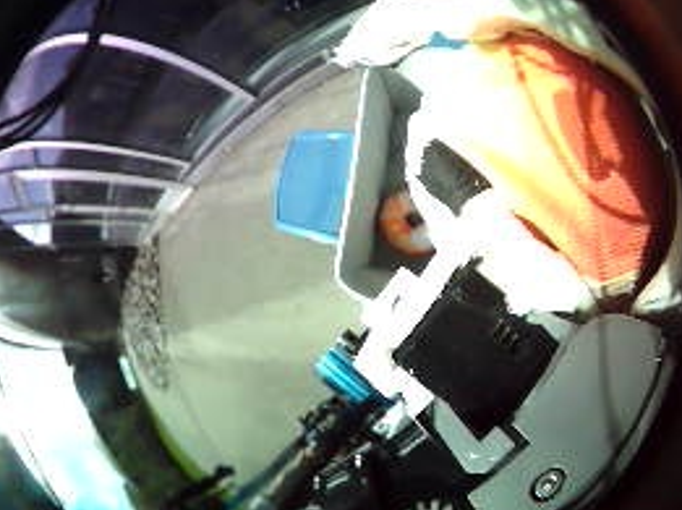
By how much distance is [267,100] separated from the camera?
126.6cm

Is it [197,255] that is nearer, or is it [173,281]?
[197,255]

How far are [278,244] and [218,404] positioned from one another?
2884 millimetres

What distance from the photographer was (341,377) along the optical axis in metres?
0.492

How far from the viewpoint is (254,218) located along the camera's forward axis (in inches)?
62.47

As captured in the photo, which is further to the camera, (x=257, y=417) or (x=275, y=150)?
(x=257, y=417)

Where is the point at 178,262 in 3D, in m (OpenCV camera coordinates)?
(-2.360, 0.111, 2.359)

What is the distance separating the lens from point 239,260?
1.701 metres

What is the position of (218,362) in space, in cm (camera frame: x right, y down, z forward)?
(-154.6, 138.0, 205.8)

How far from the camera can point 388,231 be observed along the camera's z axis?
0.345m

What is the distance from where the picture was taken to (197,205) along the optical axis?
2.042 metres

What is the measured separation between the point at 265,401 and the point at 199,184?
2636 mm

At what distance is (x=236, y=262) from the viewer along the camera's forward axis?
1.723 m

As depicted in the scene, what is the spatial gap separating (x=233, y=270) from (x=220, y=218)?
574 mm

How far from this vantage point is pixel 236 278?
5.694 ft

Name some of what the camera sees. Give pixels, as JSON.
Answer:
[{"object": "orange toy", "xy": [589, 145]}]

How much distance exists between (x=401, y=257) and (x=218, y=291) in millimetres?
2141

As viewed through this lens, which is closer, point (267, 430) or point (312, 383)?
point (312, 383)
